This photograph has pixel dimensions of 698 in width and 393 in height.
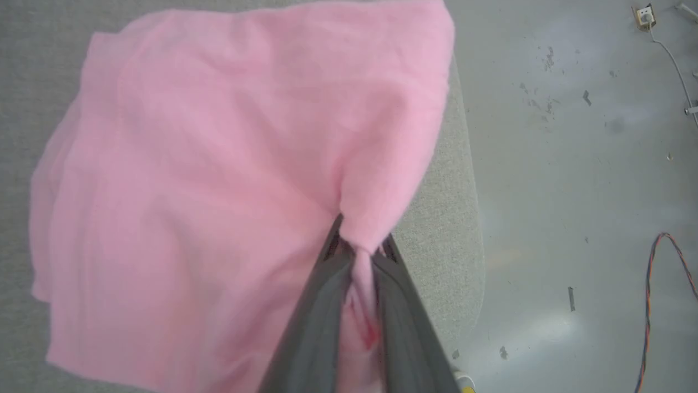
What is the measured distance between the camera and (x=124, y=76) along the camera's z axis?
0.358 ft

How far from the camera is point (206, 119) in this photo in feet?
0.36

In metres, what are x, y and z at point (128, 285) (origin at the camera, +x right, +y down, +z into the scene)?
(-0.088, 0.036, 0.107)

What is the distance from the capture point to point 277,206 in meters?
0.11

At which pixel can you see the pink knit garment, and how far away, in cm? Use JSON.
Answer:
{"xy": [190, 162], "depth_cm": 11.0}

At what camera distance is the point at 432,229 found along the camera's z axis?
19.0 cm

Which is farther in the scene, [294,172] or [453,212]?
[453,212]

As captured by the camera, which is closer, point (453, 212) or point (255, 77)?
point (255, 77)

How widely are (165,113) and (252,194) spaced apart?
4.8 centimetres

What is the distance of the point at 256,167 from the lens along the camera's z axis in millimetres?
112

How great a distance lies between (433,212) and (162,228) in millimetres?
158

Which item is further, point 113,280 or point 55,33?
point 55,33

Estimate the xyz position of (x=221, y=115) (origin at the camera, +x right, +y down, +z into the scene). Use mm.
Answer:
(-52, -34, 112)

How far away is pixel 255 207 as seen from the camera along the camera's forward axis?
0.11 meters

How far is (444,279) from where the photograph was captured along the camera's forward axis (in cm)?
19.6

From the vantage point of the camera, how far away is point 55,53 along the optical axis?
126 millimetres

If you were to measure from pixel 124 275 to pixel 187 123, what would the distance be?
6.6cm

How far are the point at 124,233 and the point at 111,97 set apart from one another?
0.185 feet
